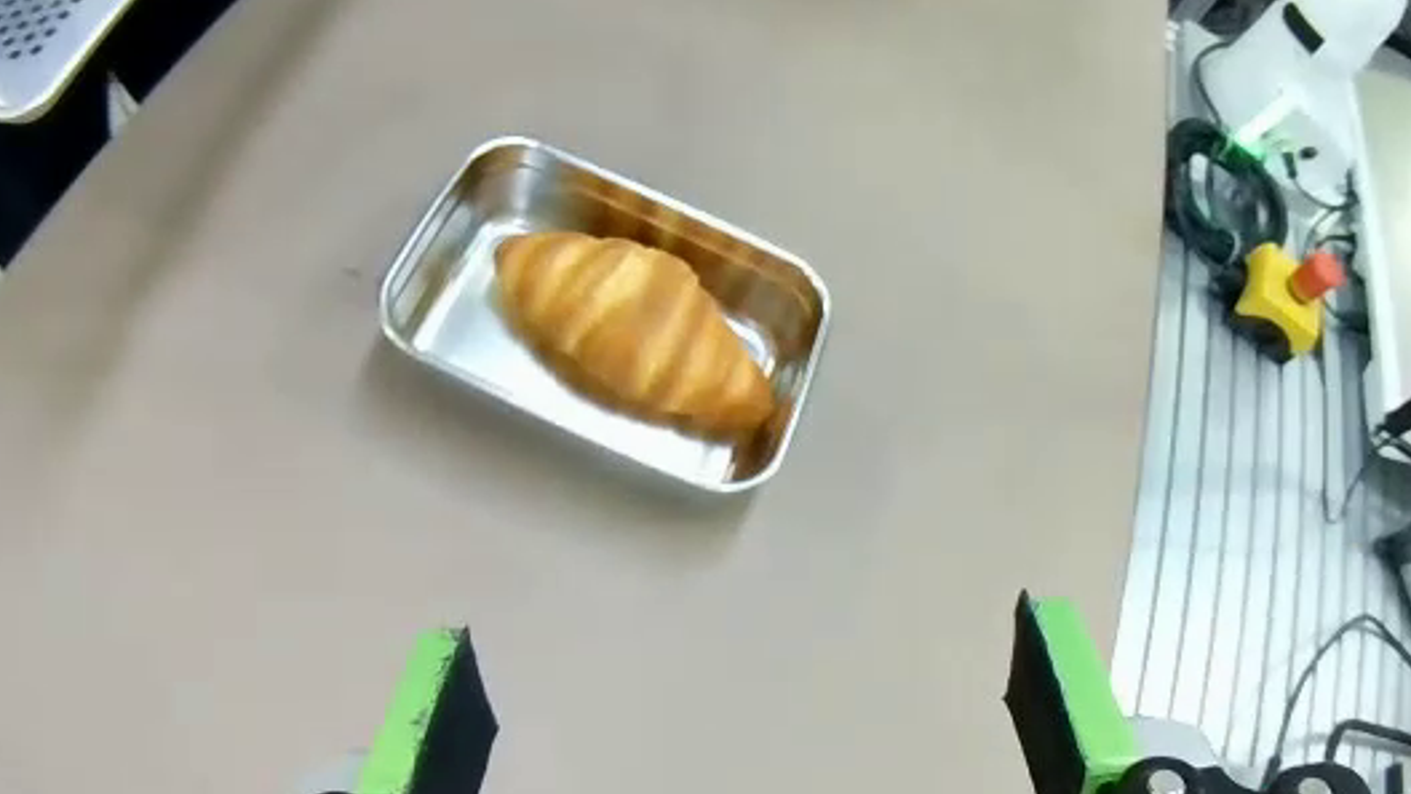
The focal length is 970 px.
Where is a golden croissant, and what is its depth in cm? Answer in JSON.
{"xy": [615, 314], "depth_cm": 43.0}
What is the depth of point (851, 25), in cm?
63.2
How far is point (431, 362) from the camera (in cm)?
41.1
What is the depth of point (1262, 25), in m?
0.889
